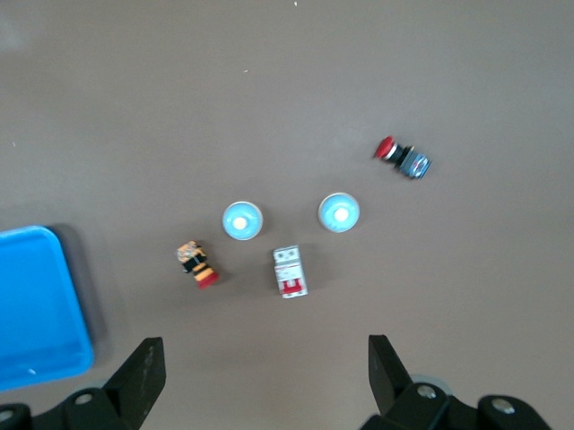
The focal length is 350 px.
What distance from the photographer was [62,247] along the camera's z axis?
590mm

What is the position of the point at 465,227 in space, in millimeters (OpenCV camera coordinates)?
(291, 18, 568)

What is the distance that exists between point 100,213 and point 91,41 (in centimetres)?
27.7

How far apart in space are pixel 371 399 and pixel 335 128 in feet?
1.556

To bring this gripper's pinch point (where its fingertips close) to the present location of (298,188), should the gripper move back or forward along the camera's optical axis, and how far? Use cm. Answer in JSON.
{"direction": "forward", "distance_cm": 40.6}

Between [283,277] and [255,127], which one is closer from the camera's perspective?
[283,277]

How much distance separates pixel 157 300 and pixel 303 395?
308mm

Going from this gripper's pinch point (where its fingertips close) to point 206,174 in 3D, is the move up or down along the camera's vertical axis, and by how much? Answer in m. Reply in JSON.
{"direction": "up", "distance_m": 0.129}

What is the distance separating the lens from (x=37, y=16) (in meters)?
0.545

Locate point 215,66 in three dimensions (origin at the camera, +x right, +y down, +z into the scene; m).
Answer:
(-0.116, -0.238, 0.548)

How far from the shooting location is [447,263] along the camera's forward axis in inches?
22.71

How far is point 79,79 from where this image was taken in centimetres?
55.6

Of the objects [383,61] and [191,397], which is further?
[191,397]

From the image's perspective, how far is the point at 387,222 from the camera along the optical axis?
571 millimetres

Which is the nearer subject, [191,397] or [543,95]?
[543,95]

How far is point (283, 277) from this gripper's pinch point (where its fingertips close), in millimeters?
359

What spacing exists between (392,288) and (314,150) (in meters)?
0.266

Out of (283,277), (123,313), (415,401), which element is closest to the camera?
(415,401)

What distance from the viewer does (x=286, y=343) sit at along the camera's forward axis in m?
0.603

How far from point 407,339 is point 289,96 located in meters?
0.455

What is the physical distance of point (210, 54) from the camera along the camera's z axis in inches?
21.47

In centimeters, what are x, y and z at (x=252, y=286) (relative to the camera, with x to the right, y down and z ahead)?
(-6.2, 11.9, 59.2)

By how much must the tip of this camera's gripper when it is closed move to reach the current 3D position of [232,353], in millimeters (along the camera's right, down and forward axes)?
(-88, 181, 444)

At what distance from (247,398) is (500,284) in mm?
479

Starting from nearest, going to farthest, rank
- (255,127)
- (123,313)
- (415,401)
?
1. (415,401)
2. (255,127)
3. (123,313)

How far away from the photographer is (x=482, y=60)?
1.755 feet

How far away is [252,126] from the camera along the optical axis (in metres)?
0.559
